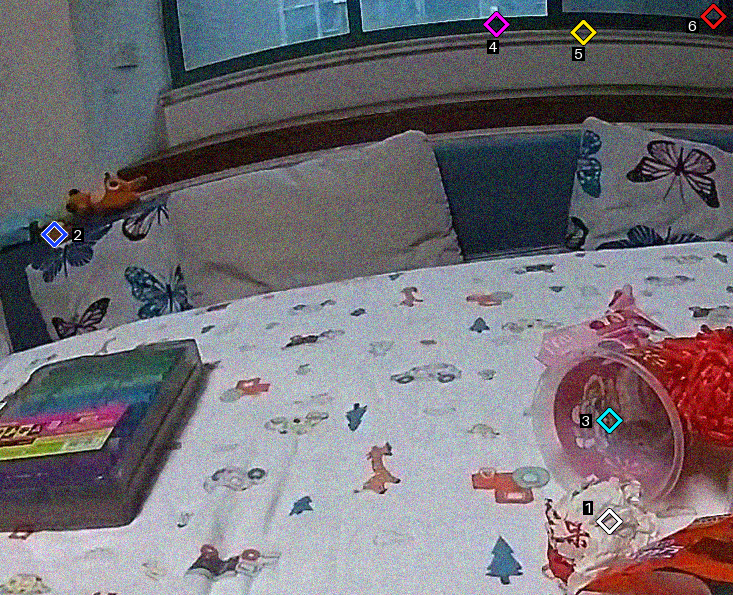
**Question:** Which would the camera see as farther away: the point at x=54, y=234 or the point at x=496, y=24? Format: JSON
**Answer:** {"result": "point at x=496, y=24"}

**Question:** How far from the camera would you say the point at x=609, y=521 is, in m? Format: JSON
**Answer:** {"result_m": 0.24}

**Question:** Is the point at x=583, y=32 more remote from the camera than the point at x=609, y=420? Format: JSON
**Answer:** {"result": true}

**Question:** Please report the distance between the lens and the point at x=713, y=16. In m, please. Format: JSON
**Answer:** {"result_m": 1.94}

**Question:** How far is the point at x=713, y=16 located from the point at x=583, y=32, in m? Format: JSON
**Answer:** {"result_m": 0.57}

